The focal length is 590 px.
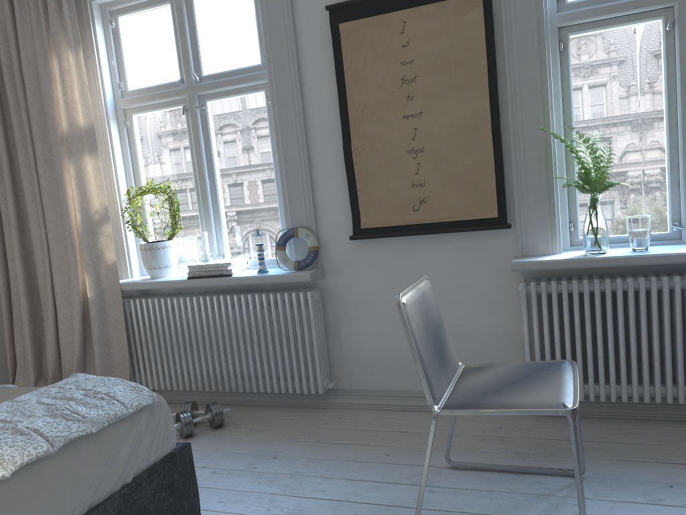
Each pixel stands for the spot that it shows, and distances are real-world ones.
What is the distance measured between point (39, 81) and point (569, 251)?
9.68 feet

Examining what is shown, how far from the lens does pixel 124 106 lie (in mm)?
3492

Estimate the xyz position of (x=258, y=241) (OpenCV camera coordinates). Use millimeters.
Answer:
(-450, -145, 3153)

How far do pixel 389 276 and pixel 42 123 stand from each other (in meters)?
2.13

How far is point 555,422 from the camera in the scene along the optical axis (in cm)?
269

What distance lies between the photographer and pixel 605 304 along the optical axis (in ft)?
8.63

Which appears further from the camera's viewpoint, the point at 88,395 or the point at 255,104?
the point at 255,104

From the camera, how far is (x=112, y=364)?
3.46 metres

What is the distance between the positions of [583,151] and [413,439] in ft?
4.73

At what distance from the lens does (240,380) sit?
3.24 m

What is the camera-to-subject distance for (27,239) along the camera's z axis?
353cm

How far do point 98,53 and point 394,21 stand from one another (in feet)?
5.81

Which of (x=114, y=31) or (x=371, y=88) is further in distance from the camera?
(x=114, y=31)

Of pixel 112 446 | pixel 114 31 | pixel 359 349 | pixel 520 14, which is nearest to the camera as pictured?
pixel 112 446

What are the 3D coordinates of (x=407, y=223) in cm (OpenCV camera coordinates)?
(31, -22, 289)

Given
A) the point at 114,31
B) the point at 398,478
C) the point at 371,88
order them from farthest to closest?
the point at 114,31 → the point at 371,88 → the point at 398,478

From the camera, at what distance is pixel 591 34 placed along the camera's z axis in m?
2.62

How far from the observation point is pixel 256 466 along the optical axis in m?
2.57

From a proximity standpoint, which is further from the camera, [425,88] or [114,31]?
[114,31]

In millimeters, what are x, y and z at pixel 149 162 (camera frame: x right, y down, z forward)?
(-1154, -631, 3547)

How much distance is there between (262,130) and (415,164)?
94 cm

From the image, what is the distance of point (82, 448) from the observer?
1659 mm

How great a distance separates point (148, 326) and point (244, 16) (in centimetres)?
180
